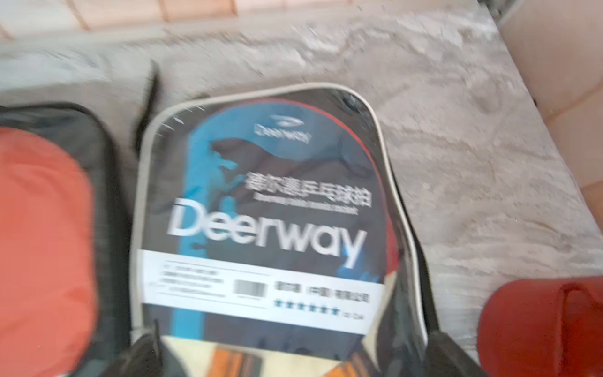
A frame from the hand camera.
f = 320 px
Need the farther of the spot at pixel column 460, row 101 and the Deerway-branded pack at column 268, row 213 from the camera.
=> It's the spot at pixel column 460, row 101.
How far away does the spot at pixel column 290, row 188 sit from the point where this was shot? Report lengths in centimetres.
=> Roughly 19.5 cm.
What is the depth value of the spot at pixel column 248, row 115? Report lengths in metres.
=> Close to 0.209 m.
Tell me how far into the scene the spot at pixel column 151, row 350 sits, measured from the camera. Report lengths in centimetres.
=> The spot at pixel column 151, row 350 sits about 8.8 cm away.
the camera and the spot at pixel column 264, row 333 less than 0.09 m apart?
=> No
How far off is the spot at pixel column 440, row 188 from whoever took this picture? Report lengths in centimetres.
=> 24.3 cm.
